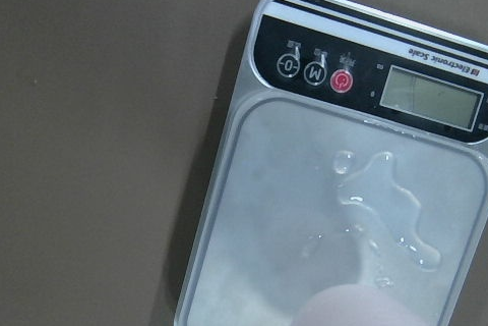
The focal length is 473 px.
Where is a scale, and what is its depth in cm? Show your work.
Position in the image: (268, 252)
Endpoints: (215, 165), (480, 235)
Apparent size = √((480 − 215)² + (235 − 165)²) = 274 px
Actual size ≈ 14.5 cm
Distance from the camera = focal length × actual size ÷ apparent size = 473 × 14.5 ÷ 274 = 25.0 cm
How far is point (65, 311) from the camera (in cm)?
27.6
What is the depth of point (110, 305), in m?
0.278
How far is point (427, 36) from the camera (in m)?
0.245
